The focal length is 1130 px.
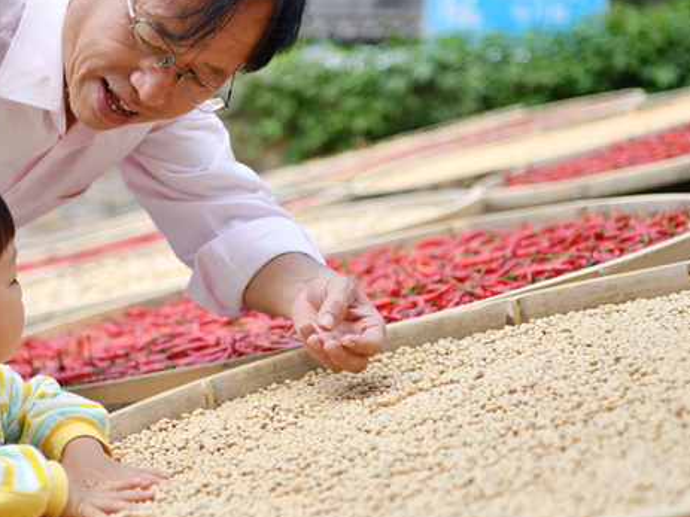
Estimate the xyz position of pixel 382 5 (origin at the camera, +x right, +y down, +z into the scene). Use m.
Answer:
(0.51, -3.49, 15.53)

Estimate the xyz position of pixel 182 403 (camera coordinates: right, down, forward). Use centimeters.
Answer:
(-26, 23, 178)

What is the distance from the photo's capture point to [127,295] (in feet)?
9.68

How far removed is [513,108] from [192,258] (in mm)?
4626

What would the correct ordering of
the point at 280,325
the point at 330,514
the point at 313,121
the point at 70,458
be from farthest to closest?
the point at 313,121 → the point at 280,325 → the point at 70,458 → the point at 330,514

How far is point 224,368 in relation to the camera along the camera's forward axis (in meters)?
2.02

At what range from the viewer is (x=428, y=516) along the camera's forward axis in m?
1.14

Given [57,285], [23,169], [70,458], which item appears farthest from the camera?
[57,285]

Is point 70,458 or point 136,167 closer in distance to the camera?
point 70,458

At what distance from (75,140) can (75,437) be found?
1.78 feet

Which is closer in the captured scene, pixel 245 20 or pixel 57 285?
pixel 245 20

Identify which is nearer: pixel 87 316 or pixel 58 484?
pixel 58 484

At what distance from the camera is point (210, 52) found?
1558 mm

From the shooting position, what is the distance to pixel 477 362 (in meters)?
1.73

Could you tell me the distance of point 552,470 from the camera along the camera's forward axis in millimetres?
1201

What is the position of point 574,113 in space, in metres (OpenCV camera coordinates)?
(1.07, -0.68, 5.38)

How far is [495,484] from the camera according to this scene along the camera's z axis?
3.89 feet

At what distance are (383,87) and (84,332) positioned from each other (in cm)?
465

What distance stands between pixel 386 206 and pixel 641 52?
337cm

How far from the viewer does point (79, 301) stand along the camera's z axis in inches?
120

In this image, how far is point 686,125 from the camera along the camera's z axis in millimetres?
4169

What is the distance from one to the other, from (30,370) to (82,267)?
59.1 inches

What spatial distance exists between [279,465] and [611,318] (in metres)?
0.67
